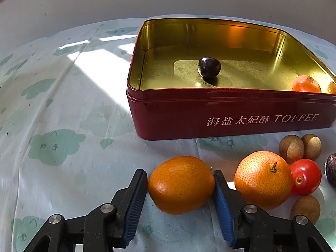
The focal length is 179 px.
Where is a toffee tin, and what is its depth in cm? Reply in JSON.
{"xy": [235, 117], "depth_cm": 13.5}
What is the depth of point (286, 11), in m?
0.46
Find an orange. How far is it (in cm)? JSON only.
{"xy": [182, 184], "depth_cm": 9.3}
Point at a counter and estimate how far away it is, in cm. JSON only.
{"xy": [46, 163], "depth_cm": 12.8}
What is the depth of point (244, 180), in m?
0.10
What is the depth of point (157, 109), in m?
0.12
